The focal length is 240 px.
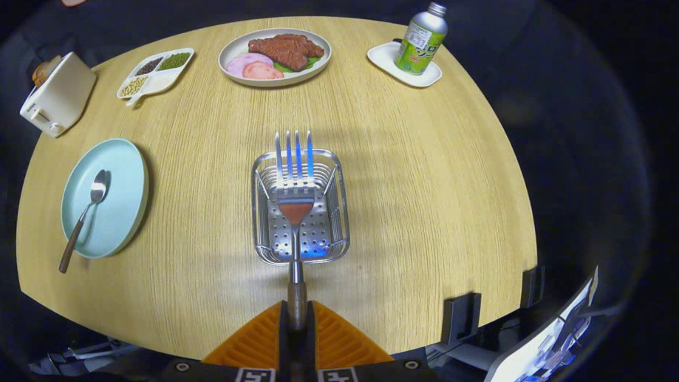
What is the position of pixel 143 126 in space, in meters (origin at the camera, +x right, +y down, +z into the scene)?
(-0.331, -0.140, 0.307)

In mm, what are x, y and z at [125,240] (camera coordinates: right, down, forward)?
(-280, 72, 221)

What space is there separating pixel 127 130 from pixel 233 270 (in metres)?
0.35

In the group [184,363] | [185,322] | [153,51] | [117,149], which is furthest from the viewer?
[153,51]

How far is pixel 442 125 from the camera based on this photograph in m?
0.37

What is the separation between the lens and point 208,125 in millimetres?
318

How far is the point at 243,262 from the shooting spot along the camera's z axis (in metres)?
0.26

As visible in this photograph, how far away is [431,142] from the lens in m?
0.35

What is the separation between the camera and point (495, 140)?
381 millimetres

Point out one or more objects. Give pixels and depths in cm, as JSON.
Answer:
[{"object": "holder", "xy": [320, 227], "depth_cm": 28.2}]

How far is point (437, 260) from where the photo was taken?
29.0 centimetres

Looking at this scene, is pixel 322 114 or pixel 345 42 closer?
pixel 322 114

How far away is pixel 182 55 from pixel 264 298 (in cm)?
57.0

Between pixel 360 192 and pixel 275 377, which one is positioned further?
pixel 360 192

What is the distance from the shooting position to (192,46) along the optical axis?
15.76 inches

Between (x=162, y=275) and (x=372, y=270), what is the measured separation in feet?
0.90

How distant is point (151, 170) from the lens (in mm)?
282

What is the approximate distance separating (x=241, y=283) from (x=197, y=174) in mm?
178
